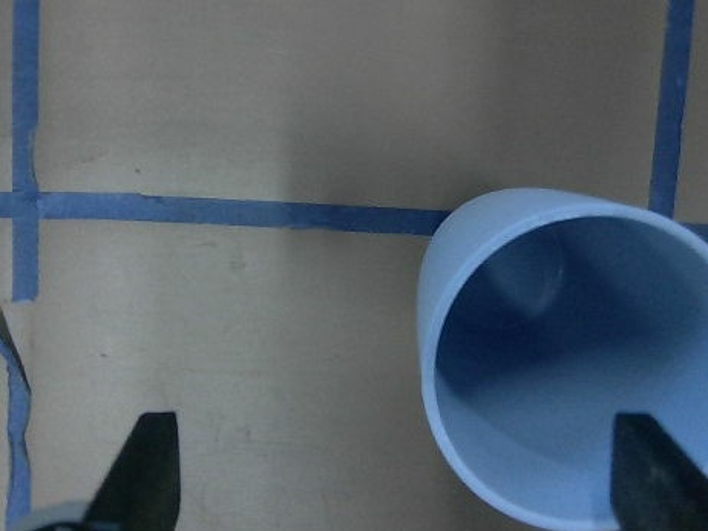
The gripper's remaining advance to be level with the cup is 10cm.
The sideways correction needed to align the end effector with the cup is 7cm right.
